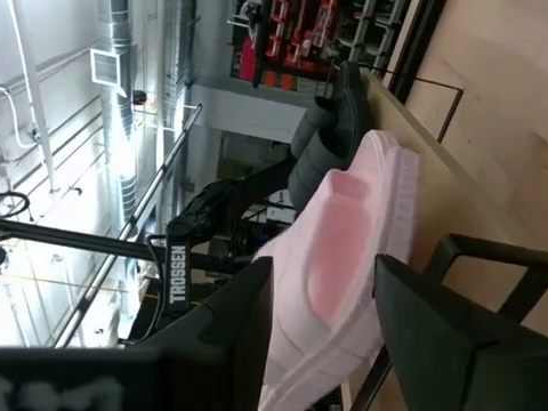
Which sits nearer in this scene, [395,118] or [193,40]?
[395,118]

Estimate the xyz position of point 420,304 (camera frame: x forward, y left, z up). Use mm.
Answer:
(74, -30, -20)

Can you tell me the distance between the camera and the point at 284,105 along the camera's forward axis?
507.2cm

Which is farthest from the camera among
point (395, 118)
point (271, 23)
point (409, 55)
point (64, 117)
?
point (64, 117)

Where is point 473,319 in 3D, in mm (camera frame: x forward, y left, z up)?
(65, -36, -21)

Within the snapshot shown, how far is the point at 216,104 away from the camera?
5134 millimetres

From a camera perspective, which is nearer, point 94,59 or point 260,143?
point 94,59

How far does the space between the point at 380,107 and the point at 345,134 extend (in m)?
0.040

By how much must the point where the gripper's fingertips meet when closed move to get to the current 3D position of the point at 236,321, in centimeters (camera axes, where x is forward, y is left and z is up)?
(-4.2, 2.1, -0.1)

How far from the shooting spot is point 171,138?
514.3 cm

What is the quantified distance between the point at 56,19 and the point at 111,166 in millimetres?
1724

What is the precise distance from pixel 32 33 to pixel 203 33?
2142 millimetres

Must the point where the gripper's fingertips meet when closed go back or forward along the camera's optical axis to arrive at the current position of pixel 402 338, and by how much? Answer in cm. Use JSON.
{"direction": "back", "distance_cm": 2.5}

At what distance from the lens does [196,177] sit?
17.406 ft

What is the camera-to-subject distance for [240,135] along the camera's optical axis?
5172mm

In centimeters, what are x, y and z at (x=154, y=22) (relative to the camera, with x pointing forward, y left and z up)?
(464.4, 147.9, 227.5)

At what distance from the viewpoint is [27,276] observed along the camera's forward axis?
359.1 centimetres

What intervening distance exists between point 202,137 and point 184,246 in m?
4.811

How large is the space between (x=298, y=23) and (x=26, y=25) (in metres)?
2.362

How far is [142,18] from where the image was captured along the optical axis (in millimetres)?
4562

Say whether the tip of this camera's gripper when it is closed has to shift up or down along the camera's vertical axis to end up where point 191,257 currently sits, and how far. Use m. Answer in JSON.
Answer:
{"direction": "down", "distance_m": 0.059}

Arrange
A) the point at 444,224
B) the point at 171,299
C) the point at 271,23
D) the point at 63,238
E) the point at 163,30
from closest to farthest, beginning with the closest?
the point at 444,224 < the point at 171,299 < the point at 63,238 < the point at 271,23 < the point at 163,30

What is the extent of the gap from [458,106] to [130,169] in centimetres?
477.6

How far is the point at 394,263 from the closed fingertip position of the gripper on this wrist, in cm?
2.2

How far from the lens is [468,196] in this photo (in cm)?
18.4

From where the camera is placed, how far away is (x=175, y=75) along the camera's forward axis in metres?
4.945

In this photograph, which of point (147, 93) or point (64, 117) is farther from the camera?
point (147, 93)
